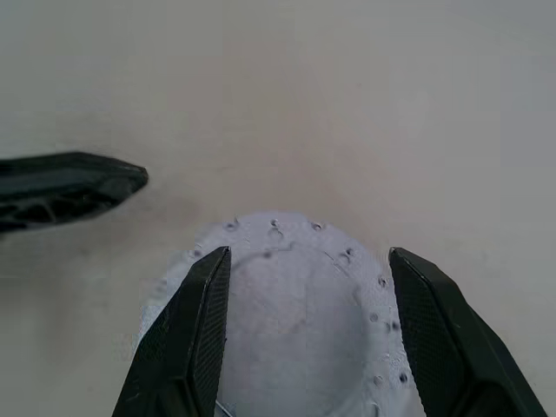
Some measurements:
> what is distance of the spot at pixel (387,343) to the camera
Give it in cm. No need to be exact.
10cm
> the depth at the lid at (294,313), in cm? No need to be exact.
10cm
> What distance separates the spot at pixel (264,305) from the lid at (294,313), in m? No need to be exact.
0.01m
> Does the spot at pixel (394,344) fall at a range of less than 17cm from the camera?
yes
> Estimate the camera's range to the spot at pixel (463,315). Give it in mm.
72mm
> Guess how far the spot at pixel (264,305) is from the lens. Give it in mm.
105mm
